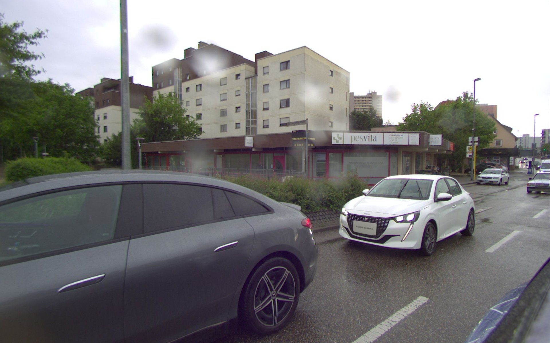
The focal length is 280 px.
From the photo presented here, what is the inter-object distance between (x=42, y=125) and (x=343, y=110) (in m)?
43.7

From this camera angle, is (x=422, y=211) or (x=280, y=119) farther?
(x=280, y=119)

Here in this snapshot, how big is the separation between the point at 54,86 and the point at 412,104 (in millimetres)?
48614

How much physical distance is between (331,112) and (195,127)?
22588mm

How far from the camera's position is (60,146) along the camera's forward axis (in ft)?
135

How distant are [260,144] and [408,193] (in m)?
17.9

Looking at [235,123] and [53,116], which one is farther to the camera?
[235,123]

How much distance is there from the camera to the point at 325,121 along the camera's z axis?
149ft

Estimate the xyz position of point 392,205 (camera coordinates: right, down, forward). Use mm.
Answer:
(2225, 659, 5229)

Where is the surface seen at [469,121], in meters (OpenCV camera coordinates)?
(25.57, -5.85, 36.79)

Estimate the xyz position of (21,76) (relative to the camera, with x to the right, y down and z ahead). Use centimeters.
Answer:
(-489, -174, 556)

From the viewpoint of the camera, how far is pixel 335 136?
20128 mm

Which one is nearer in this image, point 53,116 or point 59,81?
point 59,81

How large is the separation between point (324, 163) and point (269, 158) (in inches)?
237

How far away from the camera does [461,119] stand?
37141 mm

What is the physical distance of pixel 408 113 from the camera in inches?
1716

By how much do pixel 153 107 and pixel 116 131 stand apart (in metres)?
26.5

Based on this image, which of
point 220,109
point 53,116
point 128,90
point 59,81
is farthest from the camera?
point 220,109

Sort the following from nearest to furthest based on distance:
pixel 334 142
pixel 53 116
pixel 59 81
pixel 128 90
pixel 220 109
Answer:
pixel 128 90 < pixel 59 81 < pixel 334 142 < pixel 53 116 < pixel 220 109

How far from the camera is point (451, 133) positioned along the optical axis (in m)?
39.9

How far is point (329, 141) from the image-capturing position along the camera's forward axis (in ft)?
66.6

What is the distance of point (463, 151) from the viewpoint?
36691 mm

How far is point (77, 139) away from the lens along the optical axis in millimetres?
37824
